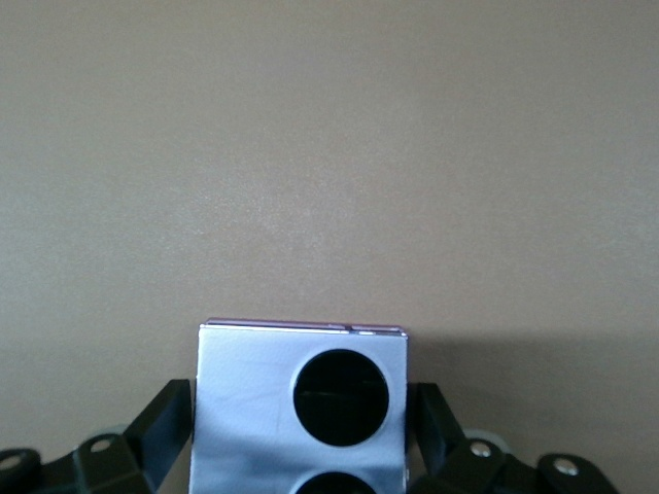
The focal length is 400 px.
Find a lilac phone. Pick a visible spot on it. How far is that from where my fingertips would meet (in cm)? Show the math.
Where the fingertips would meet: at (305, 393), depth: about 16.4 cm
Lilac phone: at (301, 407), depth: about 13.0 cm
Ahead = object depth - fingertip depth = 13.0 - 16.4 = -3.4 cm
Right of the fingertips: about 0.1 cm
Down from the fingertips: about -0.8 cm
Straight-line distance = sqrt(ahead^2 + right^2 + down^2) = sqrt((-3.4)^2 + 0.1^2 + (-0.8)^2) = 3.5 cm
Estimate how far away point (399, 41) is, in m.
0.167
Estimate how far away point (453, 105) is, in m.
0.162
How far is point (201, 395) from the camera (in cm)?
13.4
